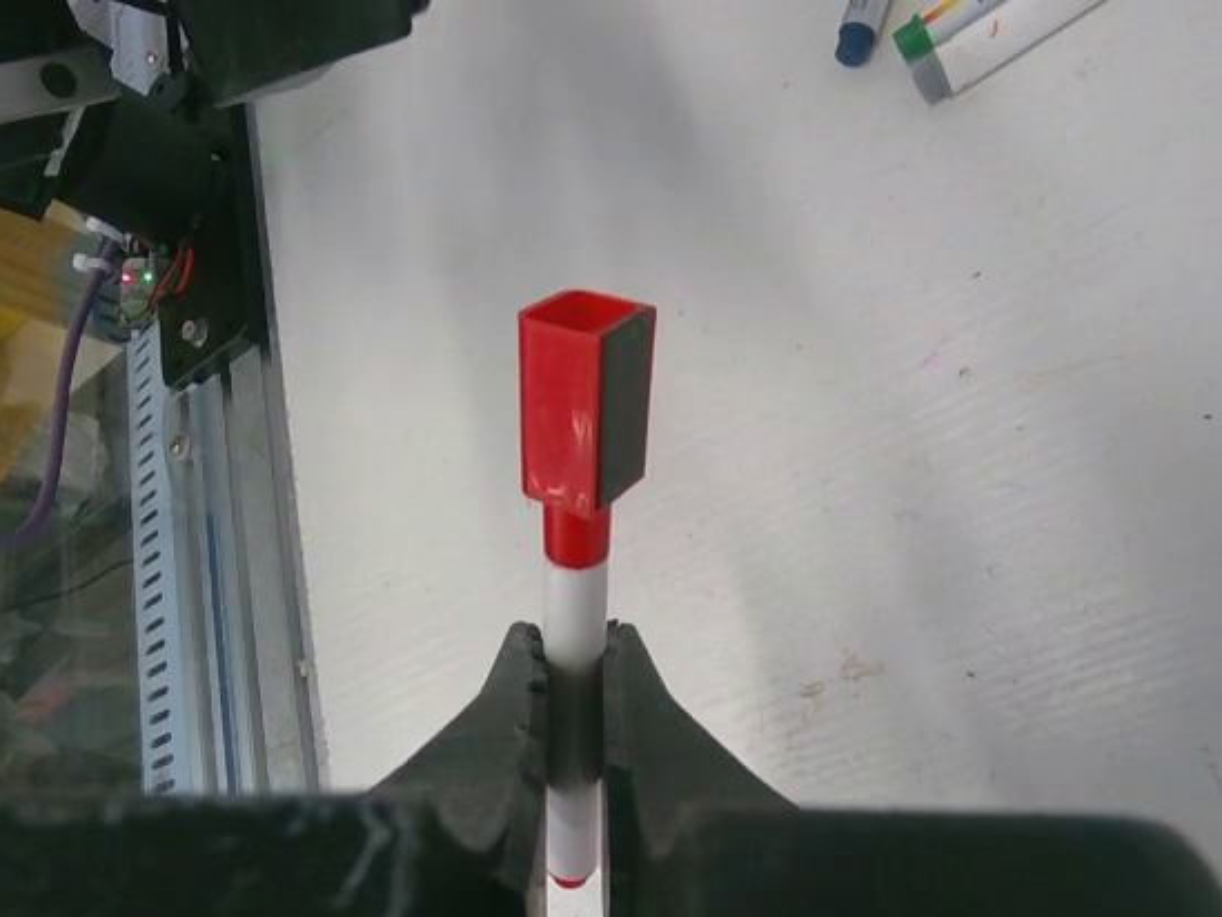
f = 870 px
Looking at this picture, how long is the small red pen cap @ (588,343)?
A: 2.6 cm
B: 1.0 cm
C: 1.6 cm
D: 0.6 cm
A: 2.6 cm
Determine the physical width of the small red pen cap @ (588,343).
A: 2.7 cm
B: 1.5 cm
B: 1.5 cm
